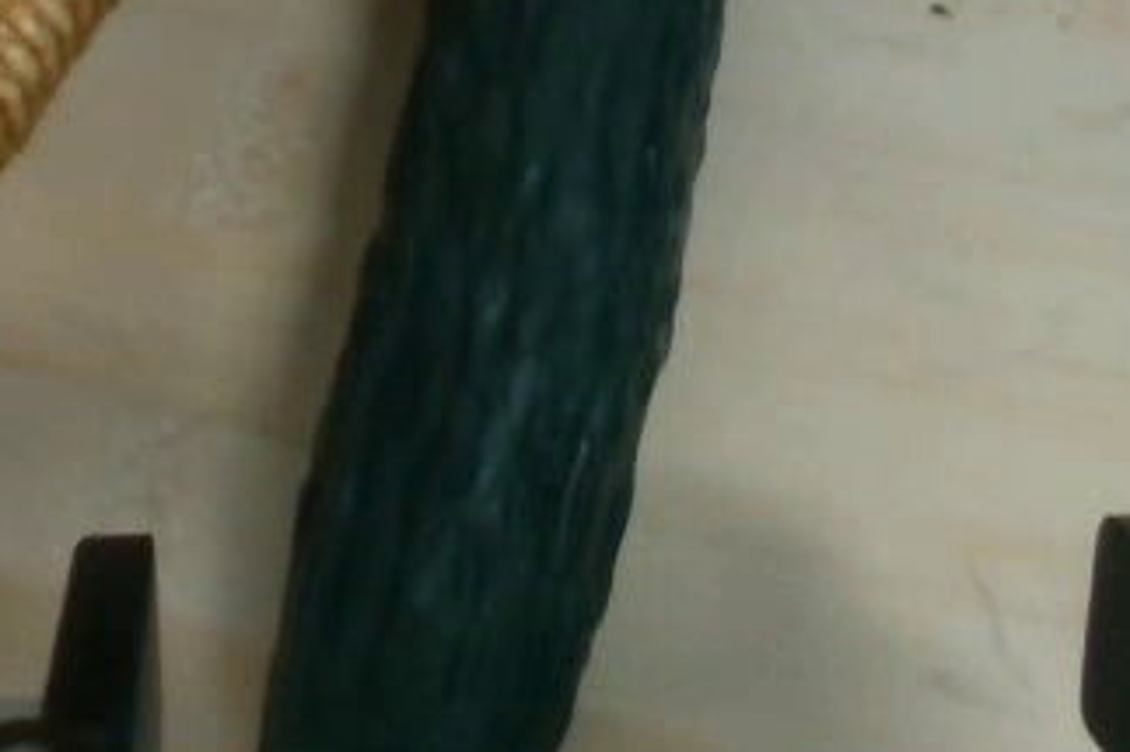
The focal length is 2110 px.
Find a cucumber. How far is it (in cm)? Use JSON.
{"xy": [554, 211], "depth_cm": 22.6}
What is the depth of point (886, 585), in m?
0.247
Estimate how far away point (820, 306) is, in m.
0.256
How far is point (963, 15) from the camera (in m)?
0.264
